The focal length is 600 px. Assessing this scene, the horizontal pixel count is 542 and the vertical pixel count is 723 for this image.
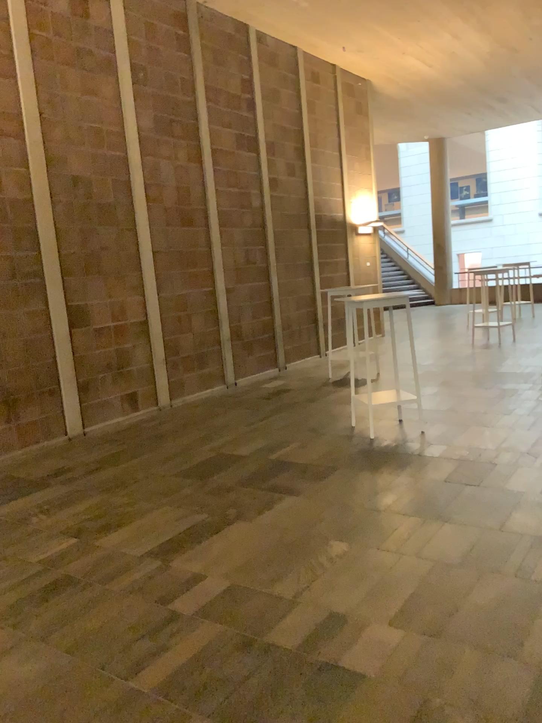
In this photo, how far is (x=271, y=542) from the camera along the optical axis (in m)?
3.28

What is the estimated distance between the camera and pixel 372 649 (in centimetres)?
230

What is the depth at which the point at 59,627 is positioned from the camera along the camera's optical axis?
2631mm

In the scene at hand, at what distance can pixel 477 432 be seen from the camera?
4859 mm

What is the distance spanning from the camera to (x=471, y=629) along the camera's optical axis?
2.37m

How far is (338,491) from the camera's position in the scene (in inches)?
155

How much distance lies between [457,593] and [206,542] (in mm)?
1375

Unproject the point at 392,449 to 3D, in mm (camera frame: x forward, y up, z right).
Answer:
(4688, -696, 933)

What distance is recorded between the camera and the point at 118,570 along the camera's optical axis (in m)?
3.11

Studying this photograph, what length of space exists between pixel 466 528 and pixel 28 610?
7.32ft

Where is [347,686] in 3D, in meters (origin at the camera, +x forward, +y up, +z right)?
(2.11, -1.14, 0.26)

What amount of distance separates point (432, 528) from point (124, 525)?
5.95ft

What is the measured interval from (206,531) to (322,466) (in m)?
1.23

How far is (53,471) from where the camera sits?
475 centimetres

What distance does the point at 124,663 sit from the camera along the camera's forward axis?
92.2 inches

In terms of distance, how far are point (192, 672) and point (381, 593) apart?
0.90m

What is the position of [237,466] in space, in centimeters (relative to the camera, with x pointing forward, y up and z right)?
(461, -81, -27)
